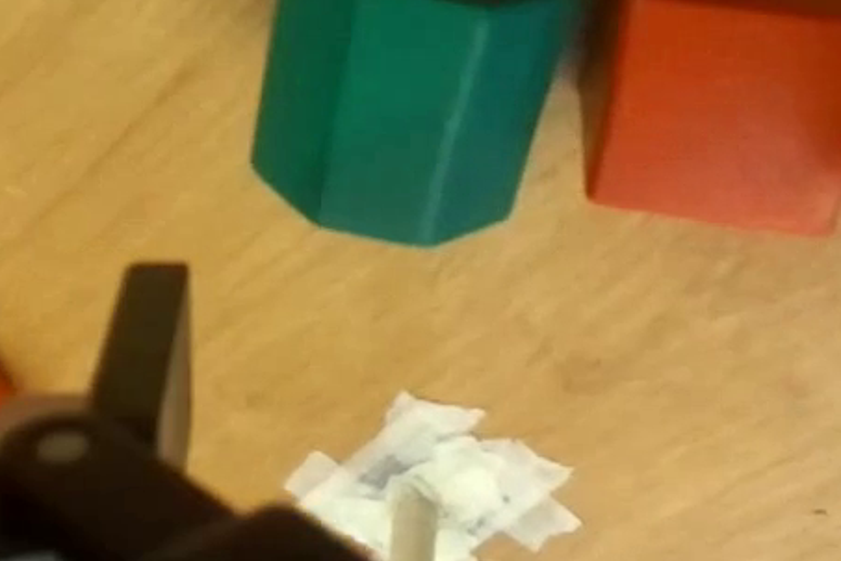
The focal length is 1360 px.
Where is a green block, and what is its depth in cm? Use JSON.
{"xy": [427, 6], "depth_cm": 16.0}
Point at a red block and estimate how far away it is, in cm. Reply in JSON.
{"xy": [758, 25], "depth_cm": 16.3}
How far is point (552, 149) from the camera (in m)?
0.212
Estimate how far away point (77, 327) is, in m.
0.247
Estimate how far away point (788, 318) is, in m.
0.223
